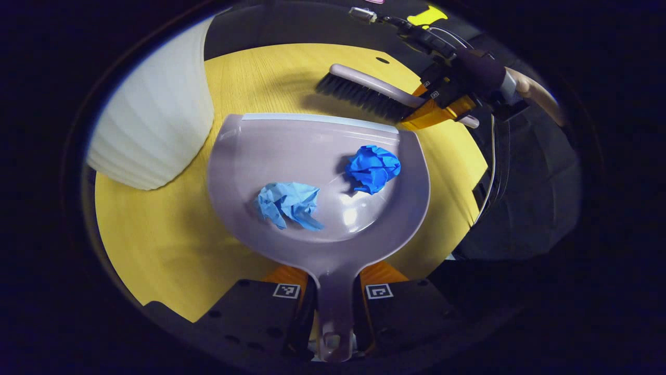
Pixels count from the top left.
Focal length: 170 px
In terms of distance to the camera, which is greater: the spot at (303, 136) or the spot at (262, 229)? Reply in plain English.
Between the spot at (303, 136) and the spot at (262, 229), the greater distance from the camera belongs to the spot at (303, 136).
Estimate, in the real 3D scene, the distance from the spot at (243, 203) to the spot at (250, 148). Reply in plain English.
The estimated distance from the spot at (250, 148) to the spot at (243, 203) is 6.0 cm.
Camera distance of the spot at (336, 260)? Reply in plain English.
In camera coordinates, the spot at (336, 260) has a depth of 11.4 cm.
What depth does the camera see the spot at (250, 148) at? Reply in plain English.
The distance from the camera to the spot at (250, 148) is 14.2 cm.
